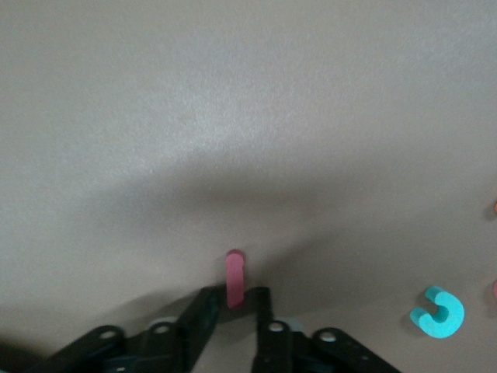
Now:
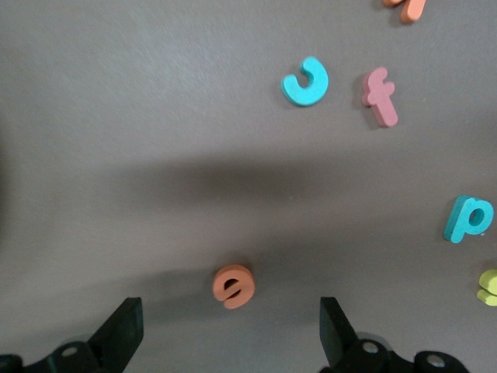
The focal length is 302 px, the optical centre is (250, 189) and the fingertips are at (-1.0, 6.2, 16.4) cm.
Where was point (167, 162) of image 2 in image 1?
out of view
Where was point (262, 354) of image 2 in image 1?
out of view
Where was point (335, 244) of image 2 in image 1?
out of view
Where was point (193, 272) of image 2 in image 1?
out of view
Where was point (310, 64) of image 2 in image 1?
[442, 299]
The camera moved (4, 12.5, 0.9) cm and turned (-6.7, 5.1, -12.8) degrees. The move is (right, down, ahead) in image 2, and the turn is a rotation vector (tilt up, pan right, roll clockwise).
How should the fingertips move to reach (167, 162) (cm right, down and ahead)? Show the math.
Match in image 1: out of view, so can't triangulate
Depth: about 17.1 cm
Right of the camera = (x - centre x) * depth / focal length = (167 - 250) * 17.1 / 302 = -4.7 cm
Down from the camera = (y - centre y) * depth / focal length = (162 - 189) * 17.1 / 302 = -1.5 cm
From the fingertips = (right, down, depth) - fingertips = (-4.7, -1.5, 17.1) - (-1.0, 6.2, 16.4) = (-3.7, -7.7, 0.7) cm
Would closing now pinch that exact spot? no
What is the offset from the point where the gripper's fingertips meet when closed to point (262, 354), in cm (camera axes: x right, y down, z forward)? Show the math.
Match in image 1: out of view, so can't triangulate
Depth: about 20.4 cm
Right of the camera = (x - centre x) * depth / focal length = (262 - 250) * 20.4 / 302 = 0.8 cm
Down from the camera = (y - centre y) * depth / focal length = (354 - 189) * 20.4 / 302 = 11.1 cm
From the fingertips = (right, down, depth) - fingertips = (0.8, 11.1, 20.4) - (-1.0, 6.2, 16.4) = (1.8, 4.9, 4.0) cm
Would closing now pinch that exact spot? no
